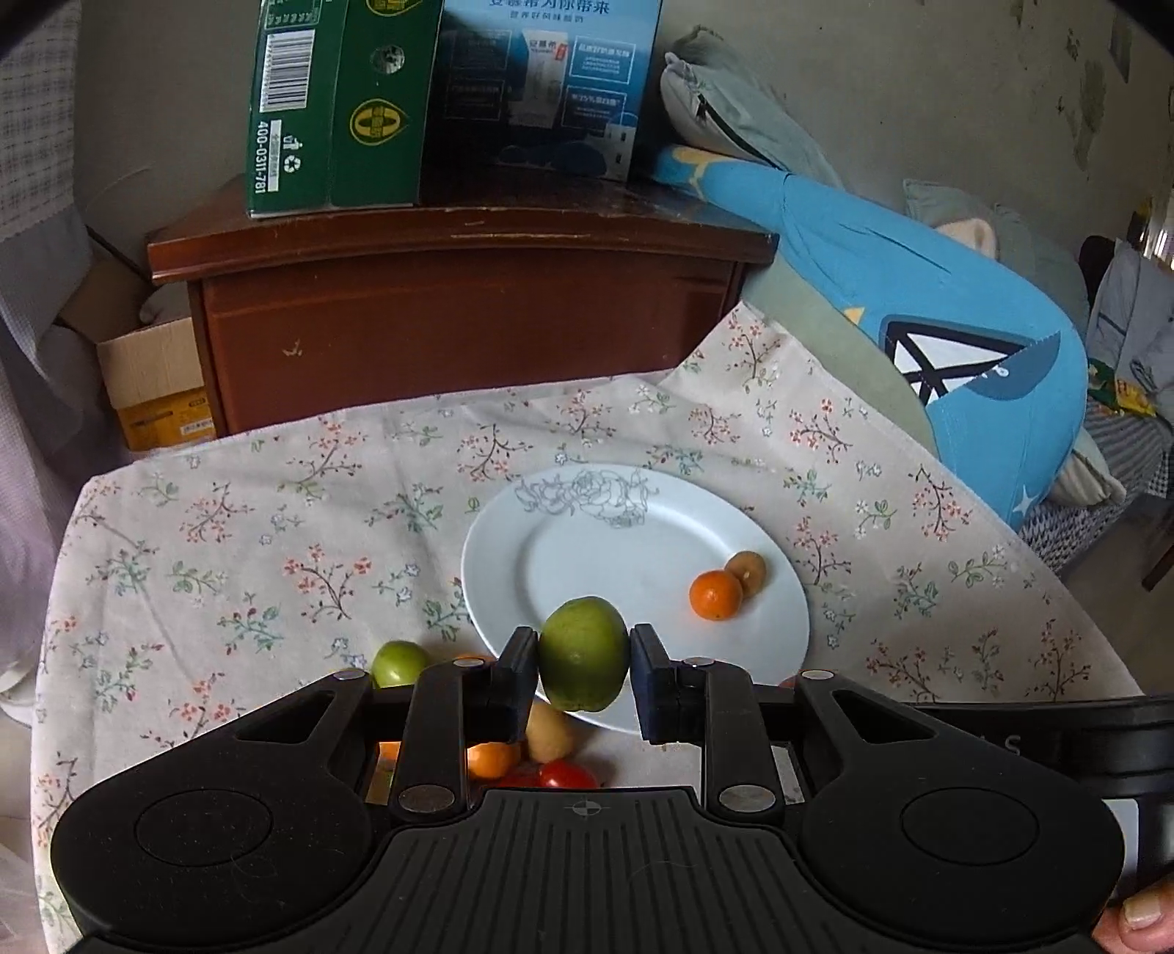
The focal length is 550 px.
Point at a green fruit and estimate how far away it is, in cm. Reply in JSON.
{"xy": [585, 647], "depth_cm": 14.0}
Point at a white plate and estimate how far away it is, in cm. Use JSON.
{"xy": [625, 534], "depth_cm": 35.4}
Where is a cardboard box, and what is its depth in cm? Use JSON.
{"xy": [344, 71], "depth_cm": 22.2}
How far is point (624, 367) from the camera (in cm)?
48.4
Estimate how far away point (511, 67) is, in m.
0.445
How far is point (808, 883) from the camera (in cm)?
4.4
